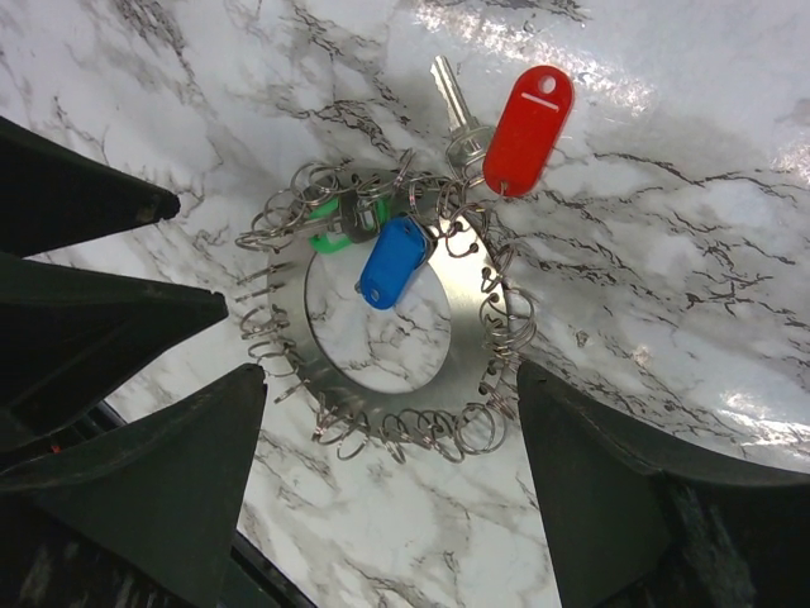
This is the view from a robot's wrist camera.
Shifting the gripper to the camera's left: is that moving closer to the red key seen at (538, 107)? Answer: No.
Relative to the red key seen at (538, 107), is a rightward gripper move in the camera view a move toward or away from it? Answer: Toward.
